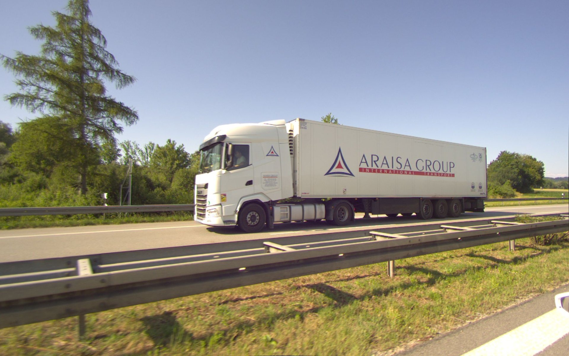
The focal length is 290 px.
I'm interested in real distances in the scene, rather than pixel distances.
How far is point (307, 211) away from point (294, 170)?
1.60m

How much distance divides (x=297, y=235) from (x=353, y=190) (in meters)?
3.81

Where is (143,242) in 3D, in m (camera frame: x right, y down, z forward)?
(-4.26, 1.78, 8.67)

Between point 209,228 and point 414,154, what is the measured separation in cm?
1026

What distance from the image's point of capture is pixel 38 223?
13553 mm

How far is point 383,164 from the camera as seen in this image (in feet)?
43.6

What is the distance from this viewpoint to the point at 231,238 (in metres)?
9.43

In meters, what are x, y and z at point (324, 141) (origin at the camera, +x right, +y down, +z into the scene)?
(1.52, -1.45, 11.61)

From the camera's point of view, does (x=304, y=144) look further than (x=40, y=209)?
No

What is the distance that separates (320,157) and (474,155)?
37.2 feet

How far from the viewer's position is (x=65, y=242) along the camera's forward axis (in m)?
8.97

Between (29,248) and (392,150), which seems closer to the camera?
(29,248)

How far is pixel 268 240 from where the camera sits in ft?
29.0

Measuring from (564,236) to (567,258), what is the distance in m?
3.13

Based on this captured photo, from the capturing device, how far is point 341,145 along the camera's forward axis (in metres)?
12.0

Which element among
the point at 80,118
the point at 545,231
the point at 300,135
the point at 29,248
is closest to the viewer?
the point at 545,231

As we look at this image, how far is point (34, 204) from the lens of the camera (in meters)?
14.6

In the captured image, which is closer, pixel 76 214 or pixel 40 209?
pixel 76 214

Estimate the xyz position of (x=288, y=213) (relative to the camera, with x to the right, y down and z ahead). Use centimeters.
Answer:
(5, 117, 1059)

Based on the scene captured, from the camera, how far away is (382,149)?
521 inches

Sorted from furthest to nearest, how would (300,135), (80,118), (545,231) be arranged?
(80,118), (300,135), (545,231)

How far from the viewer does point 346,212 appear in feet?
39.8

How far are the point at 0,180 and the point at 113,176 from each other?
158 feet
